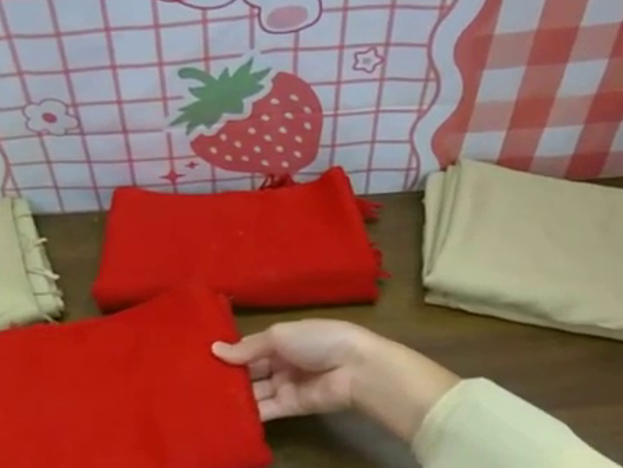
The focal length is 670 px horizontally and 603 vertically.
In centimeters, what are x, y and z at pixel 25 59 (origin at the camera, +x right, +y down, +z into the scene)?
(-23.8, -16.0, 52.6)

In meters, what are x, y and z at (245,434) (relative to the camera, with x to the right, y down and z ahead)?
(-0.043, 0.140, 0.436)

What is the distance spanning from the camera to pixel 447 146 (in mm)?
690

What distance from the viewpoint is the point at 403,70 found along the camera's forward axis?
0.61 m

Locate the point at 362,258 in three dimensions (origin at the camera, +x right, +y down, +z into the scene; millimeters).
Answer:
(42, 22, 579)

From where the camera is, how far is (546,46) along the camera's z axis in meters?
0.61

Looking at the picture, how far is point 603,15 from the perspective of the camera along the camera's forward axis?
23.81 inches

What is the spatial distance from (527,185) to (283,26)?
0.903ft

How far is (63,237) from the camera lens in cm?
66.0

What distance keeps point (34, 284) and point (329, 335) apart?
0.907ft

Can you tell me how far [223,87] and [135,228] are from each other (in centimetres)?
16.5

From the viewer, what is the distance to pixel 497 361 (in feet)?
1.84

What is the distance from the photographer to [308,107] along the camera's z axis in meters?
0.63

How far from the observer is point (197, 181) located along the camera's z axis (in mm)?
670

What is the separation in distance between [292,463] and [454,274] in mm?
217

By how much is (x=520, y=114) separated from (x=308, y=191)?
0.717 feet

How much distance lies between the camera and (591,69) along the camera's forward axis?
25.38 inches
